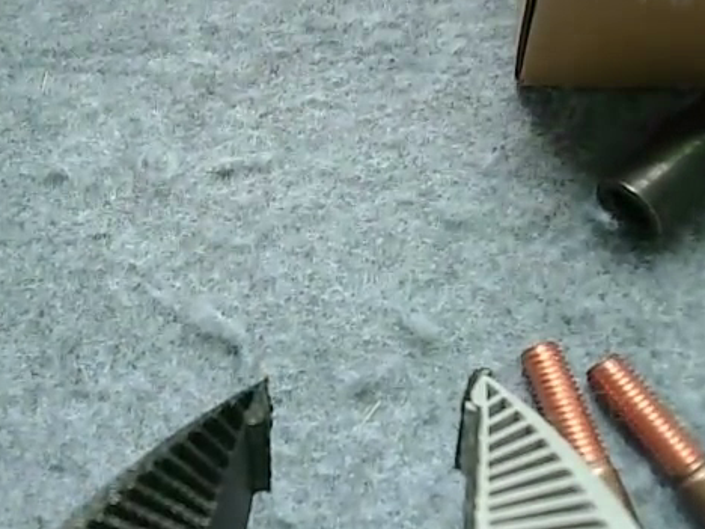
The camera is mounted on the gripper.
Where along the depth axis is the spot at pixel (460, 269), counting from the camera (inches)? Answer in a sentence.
In this image, the depth of the spot at pixel (460, 269) is roughly 6.7 in.

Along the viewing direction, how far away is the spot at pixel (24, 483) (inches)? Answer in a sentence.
From where the picture was taken, the spot at pixel (24, 483) is about 6.6 in away.

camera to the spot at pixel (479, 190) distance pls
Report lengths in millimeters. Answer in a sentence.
From the lens, the spot at pixel (479, 190) is about 176 mm away.

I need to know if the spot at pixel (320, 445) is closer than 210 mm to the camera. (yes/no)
Yes.

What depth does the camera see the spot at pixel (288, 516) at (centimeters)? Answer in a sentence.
Along the camera's viewing axis, the spot at pixel (288, 516) is 15.7 cm out.

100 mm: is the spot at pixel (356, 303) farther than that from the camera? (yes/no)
Yes.

